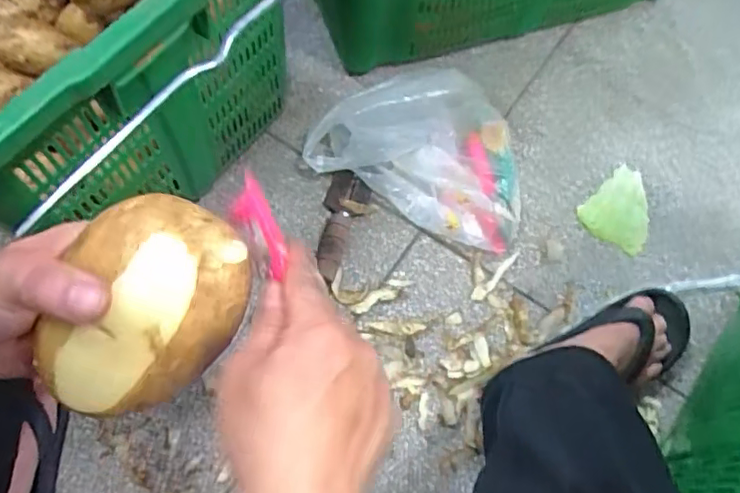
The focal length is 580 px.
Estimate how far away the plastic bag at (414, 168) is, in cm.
84.6
